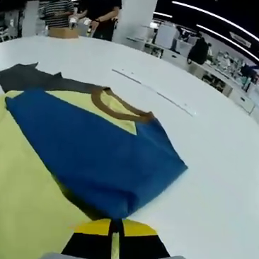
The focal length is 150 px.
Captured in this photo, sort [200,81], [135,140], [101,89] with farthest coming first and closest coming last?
[200,81], [101,89], [135,140]

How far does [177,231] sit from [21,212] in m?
0.160

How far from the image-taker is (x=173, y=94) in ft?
1.397

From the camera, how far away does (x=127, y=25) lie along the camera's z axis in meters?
2.287

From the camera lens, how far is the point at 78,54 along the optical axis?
56.4cm

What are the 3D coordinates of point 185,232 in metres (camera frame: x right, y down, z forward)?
(0.065, 0.109, 0.128)

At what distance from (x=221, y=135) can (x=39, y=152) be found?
1.248ft

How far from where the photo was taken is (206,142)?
0.918 feet

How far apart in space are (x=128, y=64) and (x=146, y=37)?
85.28 inches

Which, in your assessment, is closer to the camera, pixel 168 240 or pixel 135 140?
pixel 168 240

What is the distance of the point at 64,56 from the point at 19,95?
0.366 meters

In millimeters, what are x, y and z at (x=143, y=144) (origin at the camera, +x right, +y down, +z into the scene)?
(20, 21, 215)

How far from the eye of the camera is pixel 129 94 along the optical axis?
0.343m

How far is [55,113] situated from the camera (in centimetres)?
21.3

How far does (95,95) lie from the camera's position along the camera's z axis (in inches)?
11.53

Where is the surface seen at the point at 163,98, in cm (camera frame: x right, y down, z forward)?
(9.1, -8.4, 38.3)

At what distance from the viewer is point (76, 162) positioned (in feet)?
0.520

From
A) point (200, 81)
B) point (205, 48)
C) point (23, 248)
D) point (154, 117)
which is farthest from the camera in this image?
point (205, 48)

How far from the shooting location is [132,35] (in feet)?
7.866

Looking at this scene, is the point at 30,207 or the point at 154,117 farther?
the point at 154,117

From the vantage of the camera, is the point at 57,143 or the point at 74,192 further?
the point at 57,143

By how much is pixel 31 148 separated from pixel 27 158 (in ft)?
0.056

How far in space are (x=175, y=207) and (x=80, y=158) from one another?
128 millimetres
